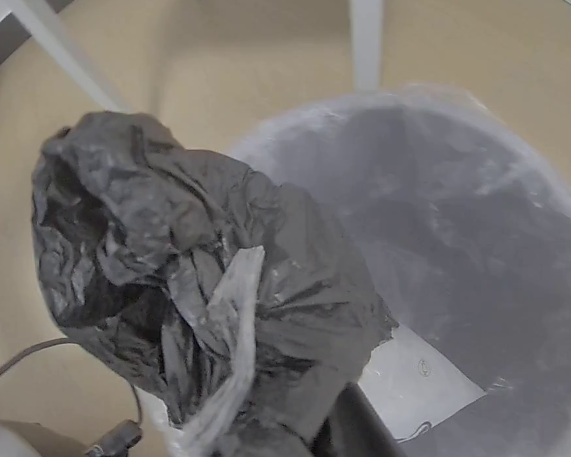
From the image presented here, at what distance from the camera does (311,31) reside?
1.694ft

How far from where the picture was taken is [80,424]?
0.399m

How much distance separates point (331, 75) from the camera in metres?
0.477

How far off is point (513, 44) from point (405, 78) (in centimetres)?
21.2

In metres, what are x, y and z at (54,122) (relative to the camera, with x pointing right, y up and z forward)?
(-0.461, 0.197, 0.579)

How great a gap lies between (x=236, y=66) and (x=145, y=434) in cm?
55.1

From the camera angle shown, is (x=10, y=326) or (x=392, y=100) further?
(x=10, y=326)

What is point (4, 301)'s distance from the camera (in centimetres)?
48.2

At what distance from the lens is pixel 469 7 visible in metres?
0.477

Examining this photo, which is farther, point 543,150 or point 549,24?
point 549,24

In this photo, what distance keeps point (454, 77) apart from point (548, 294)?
0.404 m

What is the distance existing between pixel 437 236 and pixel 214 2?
642 mm

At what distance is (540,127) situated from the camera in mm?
391

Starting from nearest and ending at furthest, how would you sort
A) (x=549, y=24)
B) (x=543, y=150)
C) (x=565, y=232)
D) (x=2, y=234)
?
(x=565, y=232) < (x=543, y=150) < (x=549, y=24) < (x=2, y=234)

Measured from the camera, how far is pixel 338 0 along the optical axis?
53.2 cm

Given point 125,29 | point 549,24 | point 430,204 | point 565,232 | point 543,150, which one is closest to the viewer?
point 565,232

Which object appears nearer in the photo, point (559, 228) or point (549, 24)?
point (559, 228)

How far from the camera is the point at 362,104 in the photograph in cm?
17.7

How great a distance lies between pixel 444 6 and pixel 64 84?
0.777 metres

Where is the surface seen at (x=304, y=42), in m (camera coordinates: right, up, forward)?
(0.030, 0.305, 0.509)

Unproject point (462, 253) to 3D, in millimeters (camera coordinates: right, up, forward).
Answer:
(118, -18, 212)

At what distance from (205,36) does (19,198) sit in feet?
1.516

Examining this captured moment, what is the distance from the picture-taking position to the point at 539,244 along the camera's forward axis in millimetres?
156
